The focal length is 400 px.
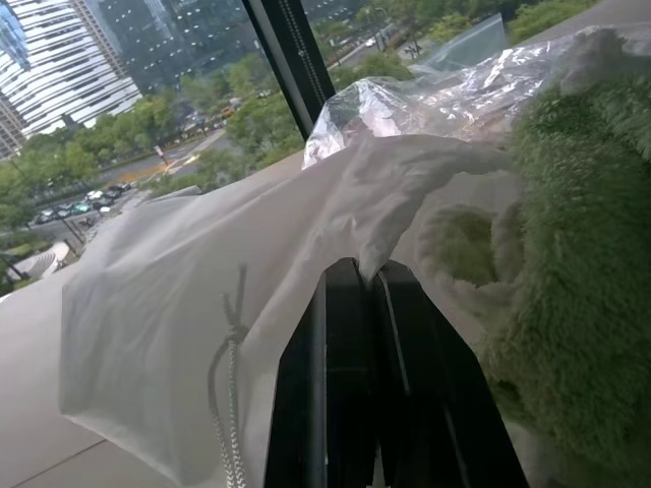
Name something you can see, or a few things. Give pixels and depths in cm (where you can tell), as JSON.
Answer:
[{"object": "thin white cord", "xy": [229, 408]}, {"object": "towel", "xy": [580, 255], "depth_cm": 8.1}]

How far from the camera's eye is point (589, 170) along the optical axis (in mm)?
92

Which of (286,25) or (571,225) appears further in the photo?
(286,25)

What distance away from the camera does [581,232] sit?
8.4cm

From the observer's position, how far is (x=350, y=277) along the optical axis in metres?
0.082

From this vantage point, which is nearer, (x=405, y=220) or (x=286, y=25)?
(x=405, y=220)

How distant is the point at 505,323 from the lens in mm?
88

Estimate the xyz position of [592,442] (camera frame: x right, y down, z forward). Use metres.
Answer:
(0.053, 0.039, 0.078)

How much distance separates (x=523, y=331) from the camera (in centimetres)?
8.3

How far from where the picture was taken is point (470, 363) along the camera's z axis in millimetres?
65

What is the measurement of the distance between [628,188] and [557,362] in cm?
4.1

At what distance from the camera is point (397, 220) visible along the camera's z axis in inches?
3.96

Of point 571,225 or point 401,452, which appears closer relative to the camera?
point 401,452

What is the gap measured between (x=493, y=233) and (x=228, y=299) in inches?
3.87

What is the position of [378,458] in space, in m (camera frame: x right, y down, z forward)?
(0.009, 0.035, 0.065)

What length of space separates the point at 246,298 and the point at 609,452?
0.114m

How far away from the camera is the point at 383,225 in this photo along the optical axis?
0.097 meters

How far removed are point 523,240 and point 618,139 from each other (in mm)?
35
